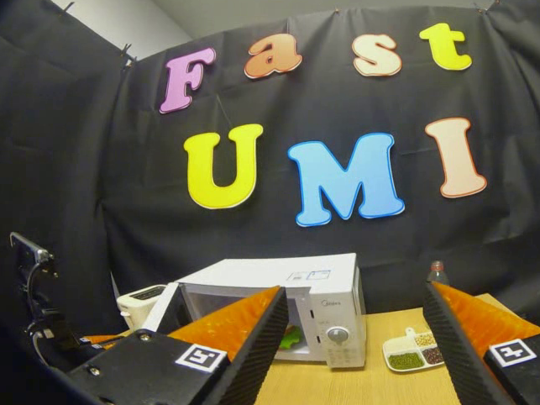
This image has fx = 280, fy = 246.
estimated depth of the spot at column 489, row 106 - 25.2 in
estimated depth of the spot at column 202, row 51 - 40.0 in
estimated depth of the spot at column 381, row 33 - 31.3 in
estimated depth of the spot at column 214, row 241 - 36.7 in
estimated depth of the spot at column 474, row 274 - 25.4 in
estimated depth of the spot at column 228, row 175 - 36.5 in
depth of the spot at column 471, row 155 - 26.5 in
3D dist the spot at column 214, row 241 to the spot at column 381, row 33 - 43.2 in
